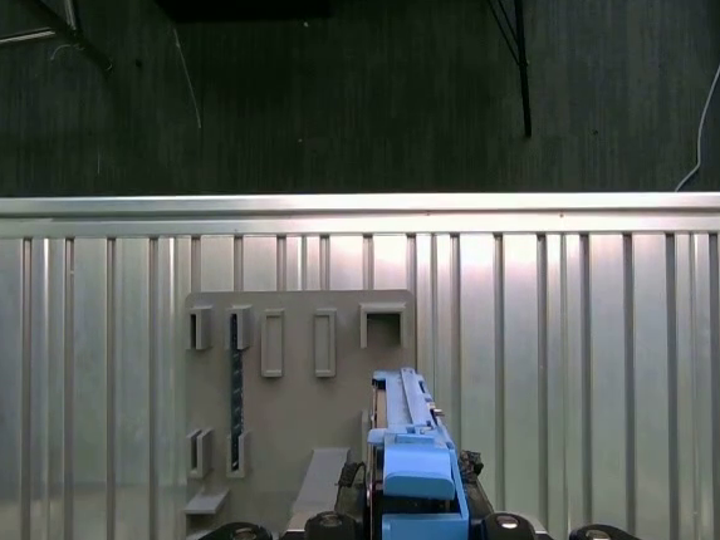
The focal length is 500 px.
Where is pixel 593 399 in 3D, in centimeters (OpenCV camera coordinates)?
(21.3, 11.8, 44.2)

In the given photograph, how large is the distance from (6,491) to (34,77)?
1232 mm

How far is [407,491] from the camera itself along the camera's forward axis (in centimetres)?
11.5

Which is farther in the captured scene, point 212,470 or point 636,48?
point 636,48

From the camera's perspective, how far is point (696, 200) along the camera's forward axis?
441mm

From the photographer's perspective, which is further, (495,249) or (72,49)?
(72,49)

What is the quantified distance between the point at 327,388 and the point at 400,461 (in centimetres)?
32.6

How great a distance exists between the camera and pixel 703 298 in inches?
17.36

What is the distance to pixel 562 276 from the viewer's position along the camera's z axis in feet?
1.47

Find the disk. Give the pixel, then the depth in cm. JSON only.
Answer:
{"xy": [409, 440], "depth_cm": 13.6}

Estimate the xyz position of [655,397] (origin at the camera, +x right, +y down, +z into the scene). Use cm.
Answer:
(26.9, 11.6, 44.0)

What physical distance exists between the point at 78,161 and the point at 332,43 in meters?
0.73

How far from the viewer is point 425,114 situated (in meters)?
1.27

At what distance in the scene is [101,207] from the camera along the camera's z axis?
0.47 metres

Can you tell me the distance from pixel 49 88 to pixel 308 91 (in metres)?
0.68

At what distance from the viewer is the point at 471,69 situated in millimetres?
1268

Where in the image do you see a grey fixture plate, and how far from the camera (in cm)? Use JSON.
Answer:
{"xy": [295, 383], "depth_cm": 44.1}

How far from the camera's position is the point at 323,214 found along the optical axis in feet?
1.51

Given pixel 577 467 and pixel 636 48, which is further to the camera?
pixel 636 48
